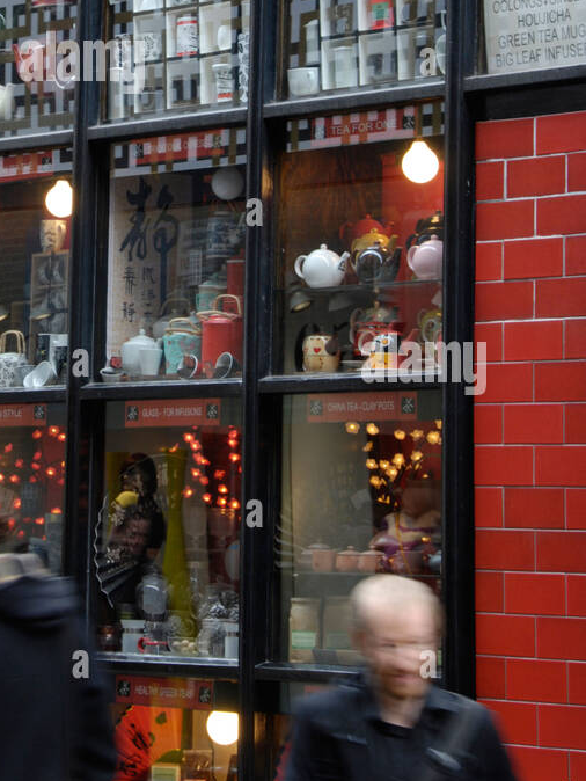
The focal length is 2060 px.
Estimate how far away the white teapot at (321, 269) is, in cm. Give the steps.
Edges: (293, 265), (348, 264)
True span ≈ 19.0 cm
Span in the image = sqrt((348 - 293)^2 + (265 - 264)^2) = 55 px
Distance from the camera = focal length * true span / span in the image = 2060 * 19.0 / 55 = 711.6 cm
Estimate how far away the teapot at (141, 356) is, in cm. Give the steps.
Edges: (142, 327), (142, 378)
True span ≈ 18.8 cm
Span in the image = 378 - 327 = 51 px
Distance from the camera = focal length * true span / span in the image = 2060 * 18.8 / 51 = 759.4 cm
